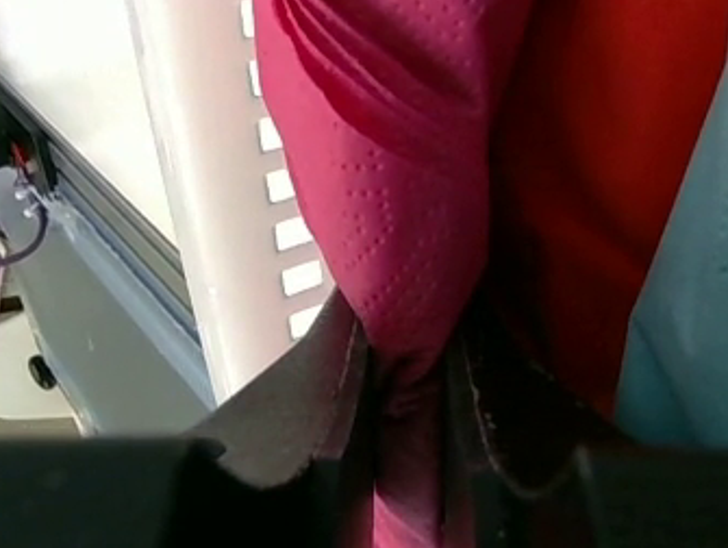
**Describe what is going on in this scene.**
A gripper with dark fingers is pinching a piece of pink, dotted-textured material. Red and light blue material lies to the right, and a pale plastic wall with a row of rectangular slots is to the left. Further left there is a grey metal-looking rail and part of a cable.

**what's the real distance the spot at <379, 96> to the surface at <446, 48>
A rough figure will do.**
~1 centimeter

**Verify: the surface at <424, 118> has smaller depth from the camera than the surface at <581, 316>. True or false?**
True

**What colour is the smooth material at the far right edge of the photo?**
Light blue

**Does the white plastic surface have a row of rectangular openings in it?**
Yes, it does.

